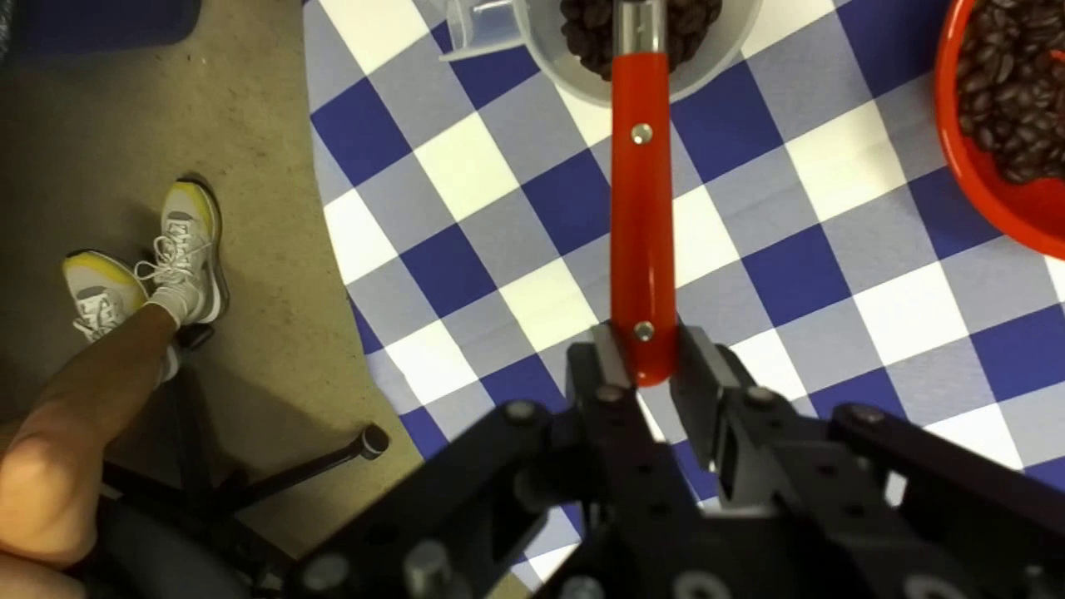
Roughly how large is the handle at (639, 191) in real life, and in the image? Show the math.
Real size ≈ 8.9 cm
Edges: (635, 53), (646, 385)
Apparent size = sqrt((646 - 635)^2 + (385 - 53)^2) = 332 px
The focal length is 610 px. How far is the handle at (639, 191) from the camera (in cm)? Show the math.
Depth = focal length * real size / apparent size = 610 * 8.9 / 332 = 16.4 cm
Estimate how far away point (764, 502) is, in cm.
11.0
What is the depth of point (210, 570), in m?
0.953
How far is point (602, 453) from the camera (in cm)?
10.3
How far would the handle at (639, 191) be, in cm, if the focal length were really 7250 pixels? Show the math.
Depth = focal length * real size / apparent size = 7250 * 8.9 / 332 = 194.4 cm
